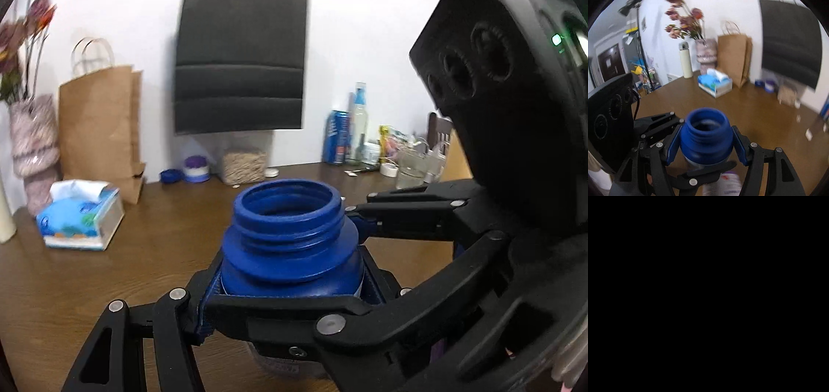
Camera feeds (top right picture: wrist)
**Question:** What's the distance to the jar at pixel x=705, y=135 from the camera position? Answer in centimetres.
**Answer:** Roughly 7.6 cm.

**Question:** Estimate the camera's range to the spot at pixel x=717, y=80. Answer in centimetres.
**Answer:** Its depth is about 36.6 cm.

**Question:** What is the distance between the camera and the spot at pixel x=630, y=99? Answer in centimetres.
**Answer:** 8.0 cm or so.

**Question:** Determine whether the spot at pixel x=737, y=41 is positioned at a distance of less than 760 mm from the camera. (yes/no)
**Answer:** Yes

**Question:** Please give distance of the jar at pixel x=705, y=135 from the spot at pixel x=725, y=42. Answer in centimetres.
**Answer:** Around 47.9 cm.

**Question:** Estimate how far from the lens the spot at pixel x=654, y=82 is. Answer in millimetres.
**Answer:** 1648 mm, roughly.

